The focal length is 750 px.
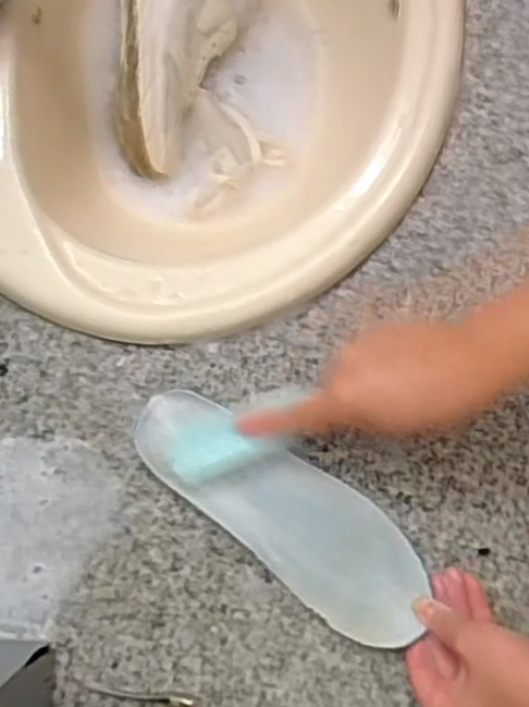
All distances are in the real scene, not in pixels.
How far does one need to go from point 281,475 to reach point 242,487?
0.028 m

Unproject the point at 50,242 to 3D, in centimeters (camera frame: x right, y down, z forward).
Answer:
(-15.9, -8.4, 56.1)

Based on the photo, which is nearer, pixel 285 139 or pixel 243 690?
pixel 243 690

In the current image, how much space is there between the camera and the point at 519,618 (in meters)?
0.528

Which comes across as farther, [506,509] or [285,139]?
[285,139]

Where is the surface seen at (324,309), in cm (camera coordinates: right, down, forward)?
(4.5, -3.4, 55.9)

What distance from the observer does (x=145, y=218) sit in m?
0.667

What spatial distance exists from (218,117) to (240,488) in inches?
13.79

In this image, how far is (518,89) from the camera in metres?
0.574

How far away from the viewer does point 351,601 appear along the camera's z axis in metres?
0.524

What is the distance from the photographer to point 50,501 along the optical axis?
54.6 centimetres

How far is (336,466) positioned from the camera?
0.546 m

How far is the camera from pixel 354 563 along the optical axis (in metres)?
0.528

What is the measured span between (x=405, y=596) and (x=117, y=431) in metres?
0.230

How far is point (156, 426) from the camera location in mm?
536

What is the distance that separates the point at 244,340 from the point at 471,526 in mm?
208

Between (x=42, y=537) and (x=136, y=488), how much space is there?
7.2 centimetres

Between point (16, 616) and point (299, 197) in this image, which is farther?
point (299, 197)

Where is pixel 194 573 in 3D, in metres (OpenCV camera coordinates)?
(-0.048, 0.151, 0.541)

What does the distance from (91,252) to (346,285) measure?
7.63 inches

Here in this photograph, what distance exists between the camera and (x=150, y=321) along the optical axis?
0.550 meters
